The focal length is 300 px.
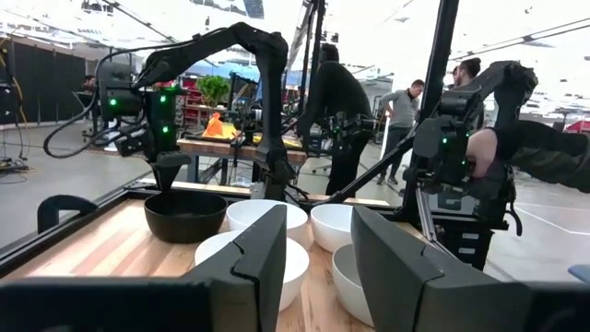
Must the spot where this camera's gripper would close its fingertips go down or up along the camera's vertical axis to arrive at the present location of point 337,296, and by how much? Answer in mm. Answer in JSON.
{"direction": "down", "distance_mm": 172}

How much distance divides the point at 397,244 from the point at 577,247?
13.967 ft

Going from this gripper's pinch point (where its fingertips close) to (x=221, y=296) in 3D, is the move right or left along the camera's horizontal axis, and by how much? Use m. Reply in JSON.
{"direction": "left", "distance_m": 0.020}

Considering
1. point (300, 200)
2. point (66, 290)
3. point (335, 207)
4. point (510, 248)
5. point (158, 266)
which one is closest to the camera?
point (66, 290)

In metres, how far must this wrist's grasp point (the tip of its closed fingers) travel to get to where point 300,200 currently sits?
0.697

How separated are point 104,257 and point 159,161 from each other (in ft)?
0.645

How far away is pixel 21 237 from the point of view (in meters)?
2.165

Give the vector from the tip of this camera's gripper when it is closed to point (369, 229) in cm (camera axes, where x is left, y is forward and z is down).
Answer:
(-1.1, -2.3, -0.2)

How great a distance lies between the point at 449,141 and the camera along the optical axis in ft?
1.594

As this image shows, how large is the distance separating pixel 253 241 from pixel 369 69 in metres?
4.839

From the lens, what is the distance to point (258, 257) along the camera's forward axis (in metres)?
0.067

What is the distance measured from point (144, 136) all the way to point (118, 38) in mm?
5174

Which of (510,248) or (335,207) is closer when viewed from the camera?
(335,207)

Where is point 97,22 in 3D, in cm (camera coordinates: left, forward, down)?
(306.6, 453.0, -224.1)

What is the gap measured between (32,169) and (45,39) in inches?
83.31

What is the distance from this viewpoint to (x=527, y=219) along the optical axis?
151.99 inches

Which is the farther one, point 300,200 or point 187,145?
point 187,145

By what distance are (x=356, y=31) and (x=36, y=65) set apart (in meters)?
4.780

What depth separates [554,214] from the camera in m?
4.174

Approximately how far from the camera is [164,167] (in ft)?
1.990

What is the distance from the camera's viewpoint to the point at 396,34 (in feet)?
14.040

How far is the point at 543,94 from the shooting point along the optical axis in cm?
413.6

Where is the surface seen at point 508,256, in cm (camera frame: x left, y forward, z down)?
(-192.6, 268.6, 80.4)

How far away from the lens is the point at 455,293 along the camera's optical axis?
0.050m

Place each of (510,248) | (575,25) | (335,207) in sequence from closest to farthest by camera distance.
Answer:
(335,207), (510,248), (575,25)

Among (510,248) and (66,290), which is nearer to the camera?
(66,290)

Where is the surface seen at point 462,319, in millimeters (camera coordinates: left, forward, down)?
(-27, 48, 25)
